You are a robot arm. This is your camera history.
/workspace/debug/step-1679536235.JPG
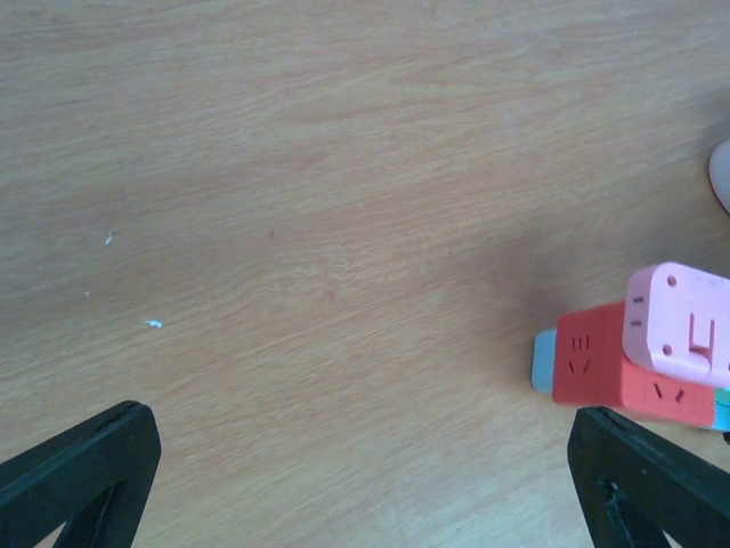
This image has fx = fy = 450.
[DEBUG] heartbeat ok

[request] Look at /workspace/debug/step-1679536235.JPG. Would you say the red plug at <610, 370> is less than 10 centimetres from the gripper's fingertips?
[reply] No.
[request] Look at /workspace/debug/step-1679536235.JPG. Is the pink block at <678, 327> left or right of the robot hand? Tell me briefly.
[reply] Going by the photo, right.
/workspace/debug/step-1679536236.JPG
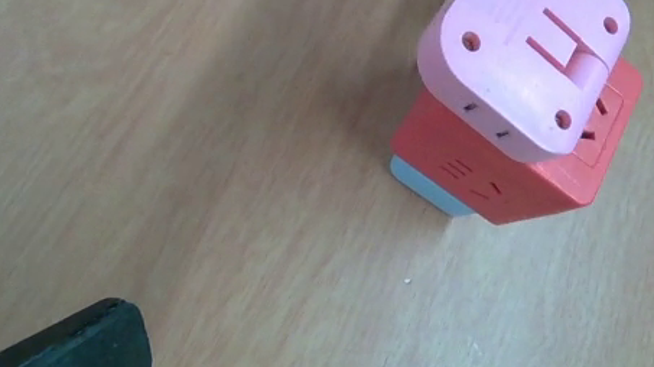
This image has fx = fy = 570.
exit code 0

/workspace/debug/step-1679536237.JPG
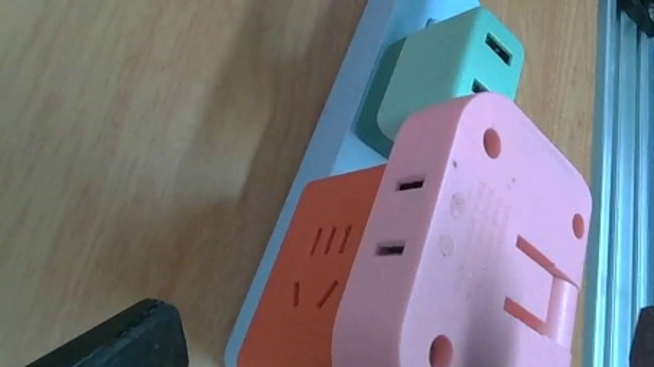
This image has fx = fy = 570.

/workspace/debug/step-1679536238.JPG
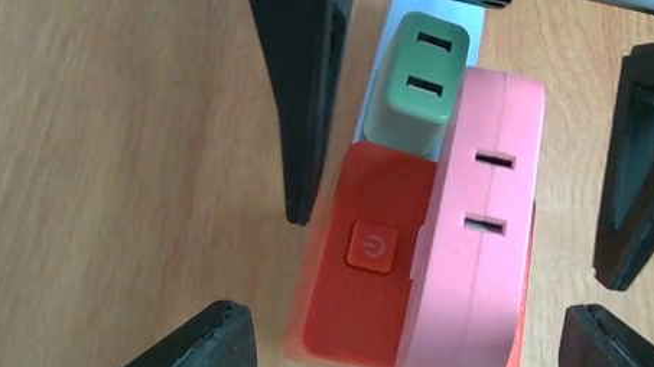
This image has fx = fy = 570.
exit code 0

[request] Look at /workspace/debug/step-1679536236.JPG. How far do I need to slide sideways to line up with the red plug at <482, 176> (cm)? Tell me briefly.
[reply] 2.5 centimetres to the right.
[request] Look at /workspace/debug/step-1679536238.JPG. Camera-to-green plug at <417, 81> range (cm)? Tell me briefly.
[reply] I'd estimate 18.9 centimetres.
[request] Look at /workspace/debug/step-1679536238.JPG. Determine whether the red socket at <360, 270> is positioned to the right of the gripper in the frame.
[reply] No.
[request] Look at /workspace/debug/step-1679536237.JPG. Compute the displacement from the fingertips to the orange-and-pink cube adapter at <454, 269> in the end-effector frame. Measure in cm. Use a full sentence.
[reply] The orange-and-pink cube adapter at <454, 269> is 0.7 centimetres to the right, 1.0 centimetres up and 0.5 centimetres forward.
